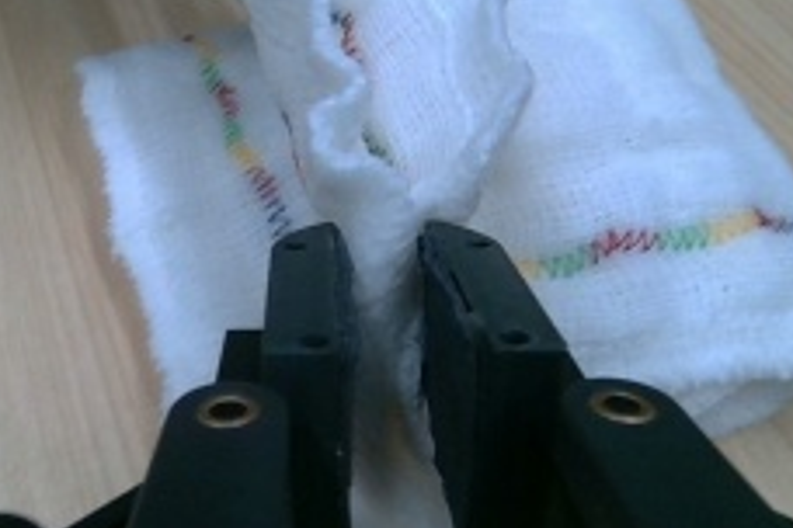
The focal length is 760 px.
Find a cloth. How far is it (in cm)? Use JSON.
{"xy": [464, 78], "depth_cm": 11.3}
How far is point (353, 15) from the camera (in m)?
0.126
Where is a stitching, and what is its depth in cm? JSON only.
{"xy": [613, 241], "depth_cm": 13.2}
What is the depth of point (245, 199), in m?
0.148
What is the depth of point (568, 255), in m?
0.121
